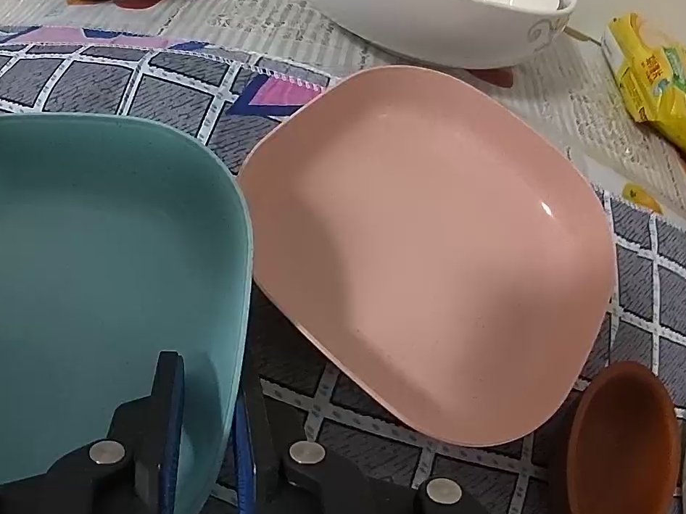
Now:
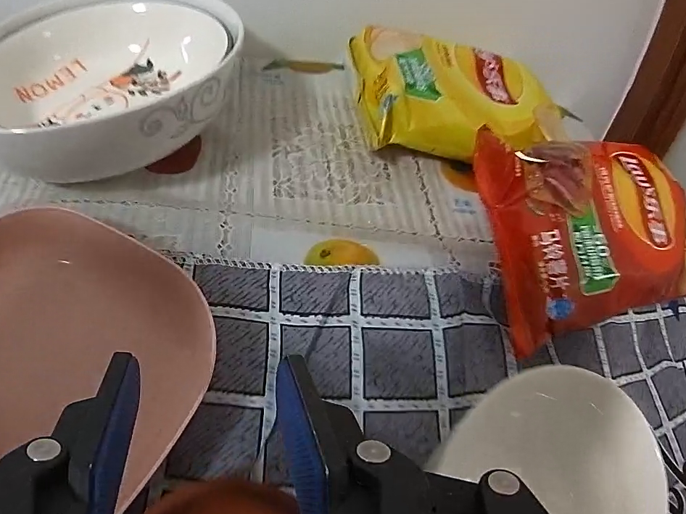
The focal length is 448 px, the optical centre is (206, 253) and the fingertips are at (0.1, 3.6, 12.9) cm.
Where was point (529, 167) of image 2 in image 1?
out of view
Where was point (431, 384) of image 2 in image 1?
out of view
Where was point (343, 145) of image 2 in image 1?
[615, 109]
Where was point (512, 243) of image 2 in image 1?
out of view
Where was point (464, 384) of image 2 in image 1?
out of view
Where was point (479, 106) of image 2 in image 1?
out of view
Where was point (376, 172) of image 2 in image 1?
[639, 140]
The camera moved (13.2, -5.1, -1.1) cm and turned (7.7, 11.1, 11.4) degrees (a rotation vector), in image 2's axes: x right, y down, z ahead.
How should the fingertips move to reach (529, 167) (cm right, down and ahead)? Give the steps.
In image 1: out of view, so can't triangulate
Depth ≈ 18.3 cm
Right of the camera ≈ 16.6 cm
Down from the camera ≈ -4.4 cm
Offset = (right, down, depth) - fingertips = (16.6, -4.4, 18.3) - (0.1, 3.6, 12.9) = (16.5, -8.0, 5.4) cm
Between the fingers? no
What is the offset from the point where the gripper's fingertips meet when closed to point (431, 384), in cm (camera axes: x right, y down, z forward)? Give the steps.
In image 1: out of view, so can't triangulate
Depth ≈ 18.0 cm
Right of the camera ≈ 10.3 cm
Down from the camera ≈ 6.0 cm
Offset = (right, down, depth) - fingertips = (10.3, 6.0, 18.0) - (0.1, 3.6, 12.9) = (10.2, 2.4, 5.1) cm
Between the fingers? no
